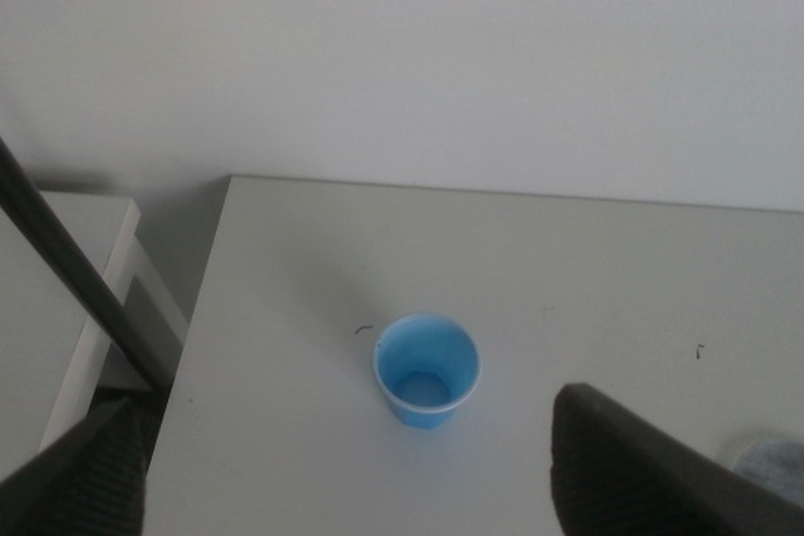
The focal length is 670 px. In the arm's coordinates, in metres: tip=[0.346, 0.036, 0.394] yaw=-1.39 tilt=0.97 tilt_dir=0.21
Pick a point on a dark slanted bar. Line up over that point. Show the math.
Dark slanted bar: pixel (5, 194)
Spot straight below the gripper: below the image
Error right in the image ≈ -0.164 m
Error up in the image ≈ 0.172 m
Image right, in the arm's axes = (cos(yaw), sin(yaw)) = (cos(-1.39), sin(-1.39)) = (0.180, -0.984)
Image up, in the arm's axes = (-sin(yaw), cos(yaw)) = (0.984, 0.180)
Move = error right × image right + error up × image up = -0.164 × (0.180, -0.984) + 0.172 × (0.984, 0.180) = (0.140, 0.192) m
New position = tip + move = (0.346, 0.036) + (0.140, 0.192) = (0.486, 0.228) m
Length of the move = √(0.140² + 0.192²) = 0.238 m
Lined up before the move (within 0.02 m)? 0.238 ≥ 0.02, so no
